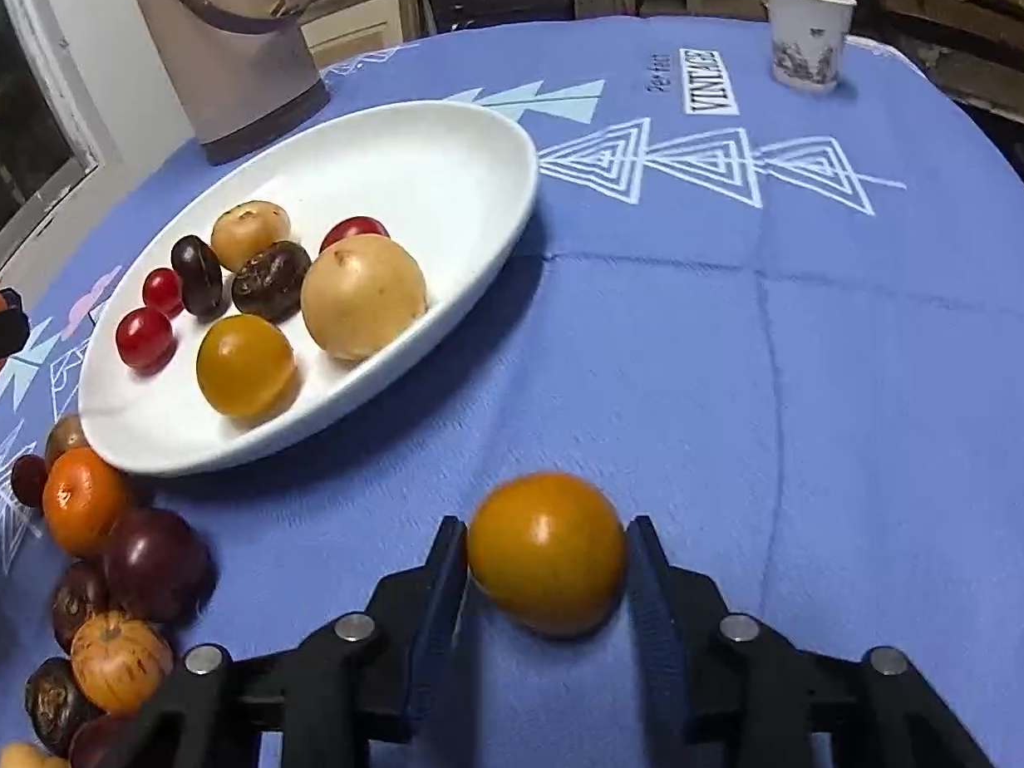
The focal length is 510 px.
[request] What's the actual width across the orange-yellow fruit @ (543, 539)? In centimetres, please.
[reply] 3.8 centimetres
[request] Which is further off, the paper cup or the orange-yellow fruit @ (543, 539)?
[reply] the paper cup
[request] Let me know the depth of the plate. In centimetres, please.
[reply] 24.9 centimetres
